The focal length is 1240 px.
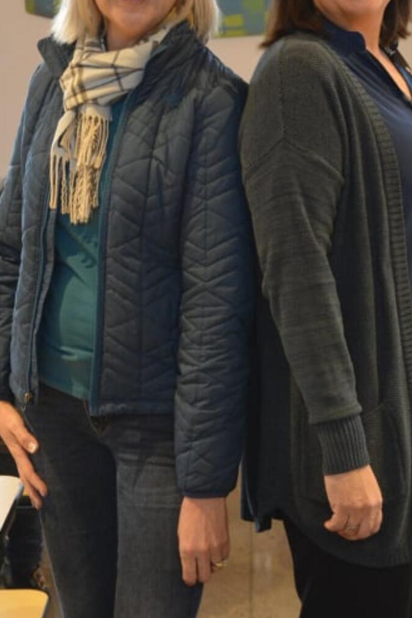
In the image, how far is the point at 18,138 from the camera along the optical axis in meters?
1.72

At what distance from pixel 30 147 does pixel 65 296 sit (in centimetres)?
23

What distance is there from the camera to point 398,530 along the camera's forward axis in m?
1.46

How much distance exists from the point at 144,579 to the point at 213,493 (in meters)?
0.15

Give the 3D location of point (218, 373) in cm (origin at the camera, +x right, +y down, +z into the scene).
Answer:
(2, 8, 149)

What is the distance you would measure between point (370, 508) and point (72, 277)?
0.47 m

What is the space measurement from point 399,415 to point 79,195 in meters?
0.48

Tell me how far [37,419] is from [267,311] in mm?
345

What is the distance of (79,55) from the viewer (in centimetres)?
160

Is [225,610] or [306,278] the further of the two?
[225,610]

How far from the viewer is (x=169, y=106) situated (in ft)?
5.02

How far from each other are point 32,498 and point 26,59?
12.9 ft

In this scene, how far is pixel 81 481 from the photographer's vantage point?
1.63 m

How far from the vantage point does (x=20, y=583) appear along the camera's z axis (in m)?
3.12

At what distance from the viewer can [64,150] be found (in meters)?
1.58

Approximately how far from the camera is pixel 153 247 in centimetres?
151

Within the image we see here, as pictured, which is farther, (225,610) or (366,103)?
(225,610)

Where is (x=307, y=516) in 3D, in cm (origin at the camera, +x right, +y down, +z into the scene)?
(12, 25, 149)

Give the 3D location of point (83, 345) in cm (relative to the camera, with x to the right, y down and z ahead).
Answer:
(-15, 4, 155)

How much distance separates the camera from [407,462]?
145 centimetres
